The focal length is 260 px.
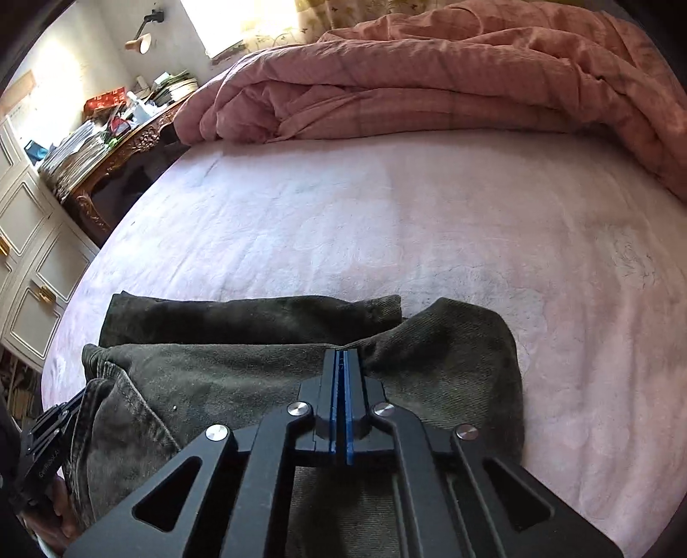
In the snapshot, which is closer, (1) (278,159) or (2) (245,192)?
(2) (245,192)

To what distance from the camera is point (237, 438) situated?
0.215ft

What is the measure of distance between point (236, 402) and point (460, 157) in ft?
0.870

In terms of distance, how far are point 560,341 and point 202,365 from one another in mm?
188

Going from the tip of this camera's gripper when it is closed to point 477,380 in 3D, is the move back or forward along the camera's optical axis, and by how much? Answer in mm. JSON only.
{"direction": "back", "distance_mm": 34}

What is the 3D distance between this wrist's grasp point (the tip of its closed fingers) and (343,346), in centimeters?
1.1

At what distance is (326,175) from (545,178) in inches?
8.55

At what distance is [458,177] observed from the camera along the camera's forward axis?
0.641 ft

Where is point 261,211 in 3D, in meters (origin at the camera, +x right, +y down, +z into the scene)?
(-0.082, -0.078, 0.248)

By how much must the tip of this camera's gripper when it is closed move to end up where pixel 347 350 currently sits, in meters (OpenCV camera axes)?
(0.001, -0.009, -0.010)

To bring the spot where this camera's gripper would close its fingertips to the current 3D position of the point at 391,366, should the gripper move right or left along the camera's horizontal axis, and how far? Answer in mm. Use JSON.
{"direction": "right", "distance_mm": 20}

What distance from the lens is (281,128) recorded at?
1.207ft

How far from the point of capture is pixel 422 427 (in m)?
0.065

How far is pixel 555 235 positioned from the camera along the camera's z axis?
5.33 inches

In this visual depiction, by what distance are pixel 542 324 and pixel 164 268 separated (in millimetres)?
346

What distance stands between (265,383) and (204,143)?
79.7cm

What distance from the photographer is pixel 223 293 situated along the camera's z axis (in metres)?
0.196

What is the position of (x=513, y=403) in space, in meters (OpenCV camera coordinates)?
(0.071, 0.048, 0.086)

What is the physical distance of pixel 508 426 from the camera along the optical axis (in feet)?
0.265

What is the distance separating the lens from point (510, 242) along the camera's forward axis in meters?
0.144

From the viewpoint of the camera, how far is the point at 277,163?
31.8 centimetres

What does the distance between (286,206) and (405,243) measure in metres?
0.128

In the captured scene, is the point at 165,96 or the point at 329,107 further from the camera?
the point at 165,96

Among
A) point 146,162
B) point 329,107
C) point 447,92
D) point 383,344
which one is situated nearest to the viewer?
point 383,344

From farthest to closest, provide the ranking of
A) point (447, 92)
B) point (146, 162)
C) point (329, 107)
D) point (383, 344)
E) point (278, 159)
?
point (146, 162) → point (278, 159) → point (329, 107) → point (447, 92) → point (383, 344)

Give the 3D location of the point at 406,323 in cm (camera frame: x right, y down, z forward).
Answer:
(2.9, 1.6, 11.9)

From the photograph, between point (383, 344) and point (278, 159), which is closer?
point (383, 344)
